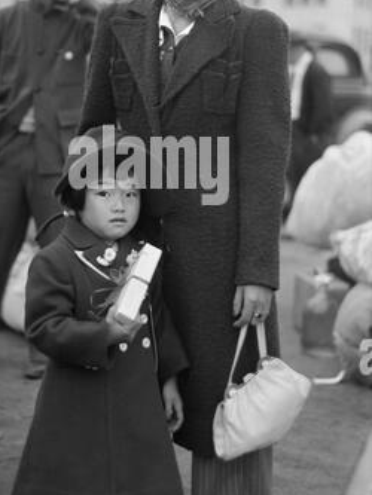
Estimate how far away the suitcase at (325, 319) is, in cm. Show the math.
Edges: (331, 276), (312, 355)
True span ≈ 37.1 cm
Apparent span = √((331 − 312)² + (355 − 276)²) = 81 px
Focal length ≈ 980 px
Depth = focal length × true span / apparent span = 980 × 37.1 / 81 = 448.9 cm
